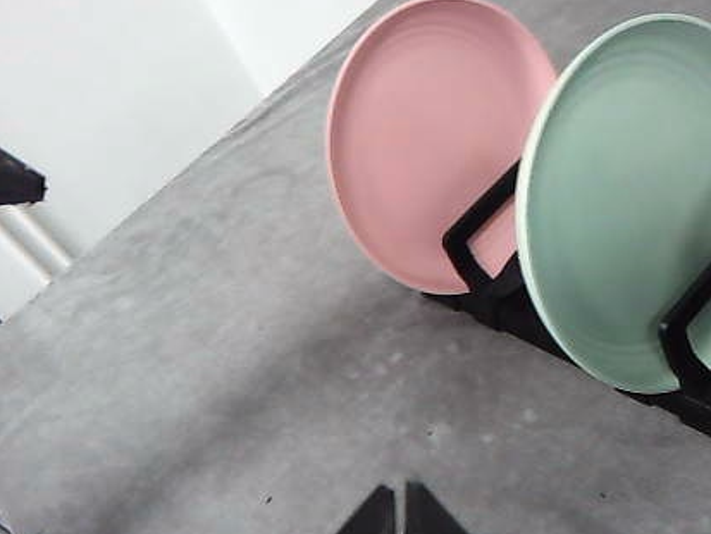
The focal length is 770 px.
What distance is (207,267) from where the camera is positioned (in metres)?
0.784

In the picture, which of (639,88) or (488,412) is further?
(488,412)

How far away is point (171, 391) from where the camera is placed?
2.190 ft

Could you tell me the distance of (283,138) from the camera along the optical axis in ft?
2.991

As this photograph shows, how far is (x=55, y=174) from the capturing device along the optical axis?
5.171 ft

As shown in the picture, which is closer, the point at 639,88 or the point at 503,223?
the point at 639,88

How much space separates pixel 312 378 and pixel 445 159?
0.640ft

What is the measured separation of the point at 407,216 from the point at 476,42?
0.130m

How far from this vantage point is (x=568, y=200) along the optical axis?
0.402 metres

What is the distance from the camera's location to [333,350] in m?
0.615

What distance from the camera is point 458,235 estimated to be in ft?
1.774

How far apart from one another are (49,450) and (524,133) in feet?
1.580

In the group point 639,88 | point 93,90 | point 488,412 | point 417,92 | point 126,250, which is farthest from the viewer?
point 93,90

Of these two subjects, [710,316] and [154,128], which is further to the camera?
[154,128]

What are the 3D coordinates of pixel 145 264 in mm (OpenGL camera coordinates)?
(-224, 2, -845)

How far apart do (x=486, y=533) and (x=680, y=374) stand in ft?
0.467

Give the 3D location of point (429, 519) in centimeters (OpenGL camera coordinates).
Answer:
(1.1, -3.6, -10.8)

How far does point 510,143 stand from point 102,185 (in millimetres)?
1233

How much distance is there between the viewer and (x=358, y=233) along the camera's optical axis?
523 millimetres

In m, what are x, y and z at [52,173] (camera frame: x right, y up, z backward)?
(-0.589, 0.181, -1.571)

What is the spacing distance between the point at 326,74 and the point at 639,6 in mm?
378

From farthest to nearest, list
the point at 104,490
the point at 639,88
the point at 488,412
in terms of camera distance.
1. the point at 104,490
2. the point at 488,412
3. the point at 639,88

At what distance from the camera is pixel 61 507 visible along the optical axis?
624mm
